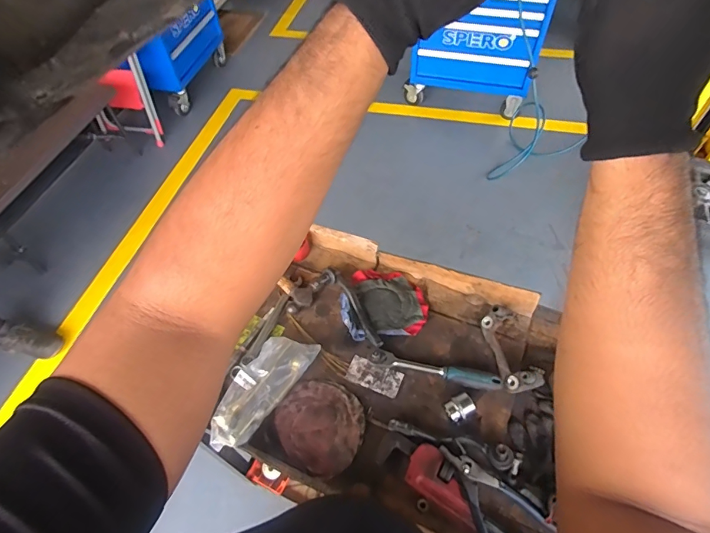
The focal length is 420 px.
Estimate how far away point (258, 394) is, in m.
0.708
